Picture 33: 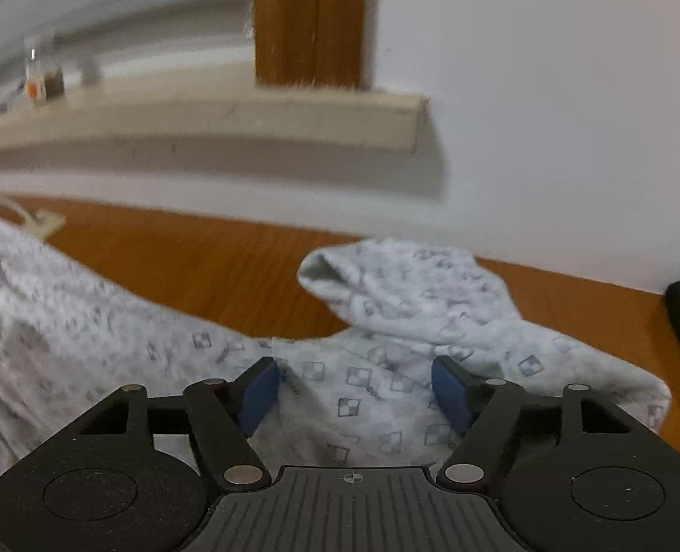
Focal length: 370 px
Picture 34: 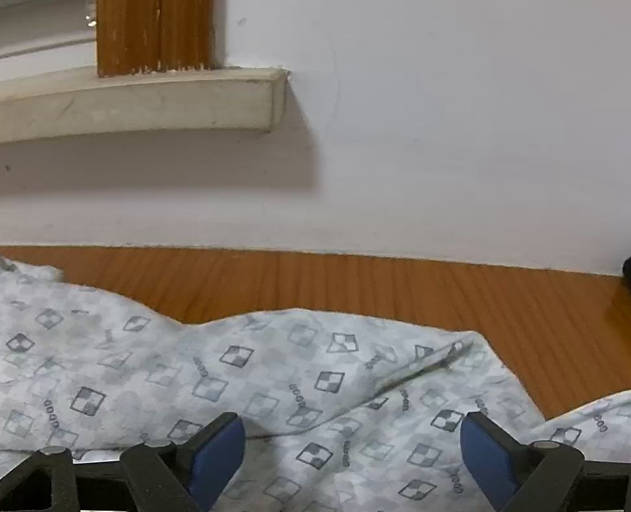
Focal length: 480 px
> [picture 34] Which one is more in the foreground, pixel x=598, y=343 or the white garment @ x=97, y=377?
The white garment @ x=97, y=377
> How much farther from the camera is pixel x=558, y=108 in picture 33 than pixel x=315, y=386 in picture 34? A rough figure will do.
3 centimetres
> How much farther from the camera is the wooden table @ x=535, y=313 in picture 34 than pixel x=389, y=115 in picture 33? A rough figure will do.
7 centimetres
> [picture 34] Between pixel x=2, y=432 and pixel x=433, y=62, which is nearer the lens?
Pixel x=2, y=432
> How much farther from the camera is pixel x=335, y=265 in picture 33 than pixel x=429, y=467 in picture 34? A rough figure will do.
4 centimetres
